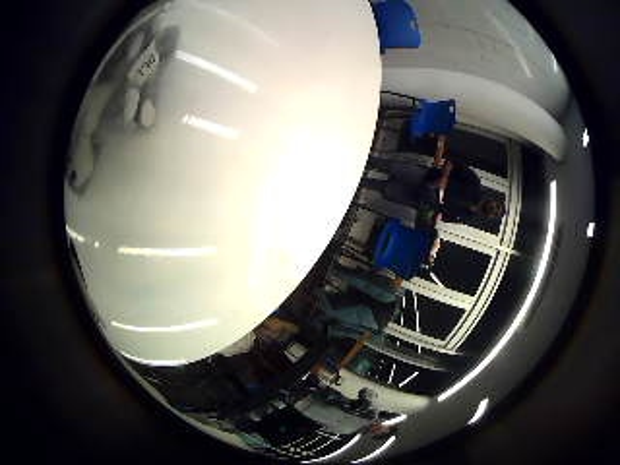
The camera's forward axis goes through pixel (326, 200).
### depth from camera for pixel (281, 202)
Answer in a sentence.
In this image, the depth of pixel (281, 202) is roughly 0.210 m.

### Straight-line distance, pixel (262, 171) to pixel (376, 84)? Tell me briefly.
The straight-line distance between pixel (262, 171) and pixel (376, 84) is 0.415 m.

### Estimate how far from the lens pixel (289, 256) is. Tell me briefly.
Pixel (289, 256) appears at a camera distance of 0.253 m.

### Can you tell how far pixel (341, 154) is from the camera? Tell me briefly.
The range from the camera to pixel (341, 154) is 0.301 m.

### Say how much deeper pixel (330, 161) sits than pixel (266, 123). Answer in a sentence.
Along the optical axis, pixel (330, 161) lies beyond pixel (266, 123) by 0.122 m.

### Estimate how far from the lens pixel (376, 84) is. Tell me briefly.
Pixel (376, 84) is at a depth of 0.350 m.

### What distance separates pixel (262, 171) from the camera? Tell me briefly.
The range from the camera to pixel (262, 171) is 0.171 m.

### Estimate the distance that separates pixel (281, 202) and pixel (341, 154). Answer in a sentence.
Measured in 3D, the distance from pixel (281, 202) to pixel (341, 154) is 0.166 m.

